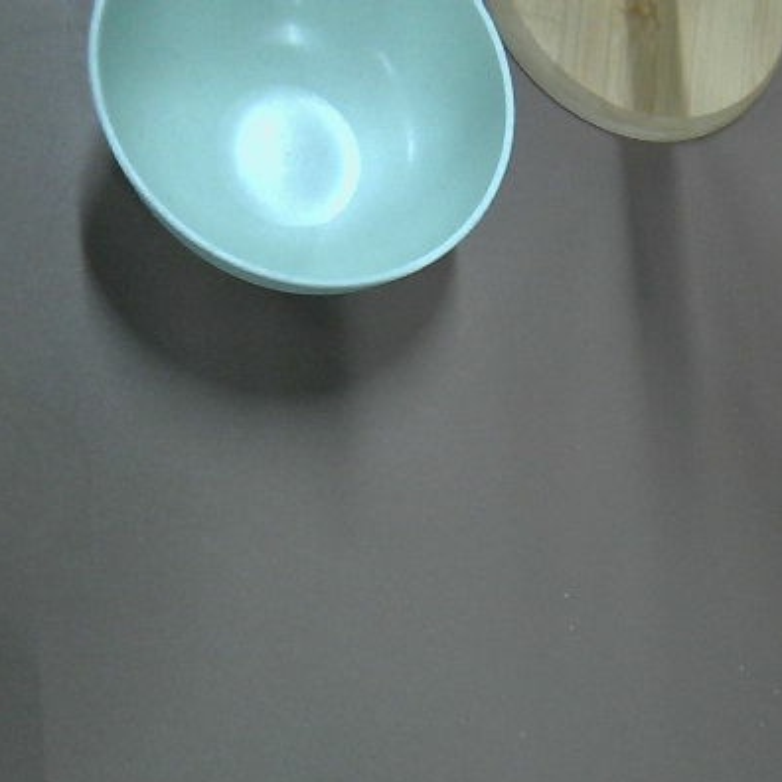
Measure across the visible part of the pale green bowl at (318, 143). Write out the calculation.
Real size: about 12.6 cm
Edges: (111, 146), (510, 146)
Apparent size = 510 - 111 = 399 px
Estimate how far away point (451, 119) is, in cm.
32.1
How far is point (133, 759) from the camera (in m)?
0.299
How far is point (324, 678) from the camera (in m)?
0.320
